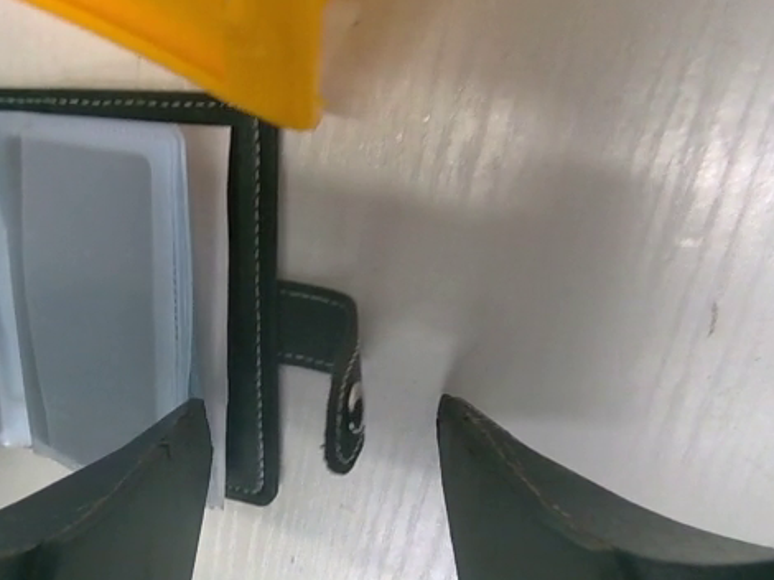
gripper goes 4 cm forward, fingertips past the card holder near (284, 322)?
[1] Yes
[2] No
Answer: [1] Yes
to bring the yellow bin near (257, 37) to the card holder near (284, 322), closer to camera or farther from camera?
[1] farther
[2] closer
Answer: [1] farther
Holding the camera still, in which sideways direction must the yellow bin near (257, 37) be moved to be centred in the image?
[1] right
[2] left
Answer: [1] right
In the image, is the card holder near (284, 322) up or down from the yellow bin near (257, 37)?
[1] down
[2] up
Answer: [1] down
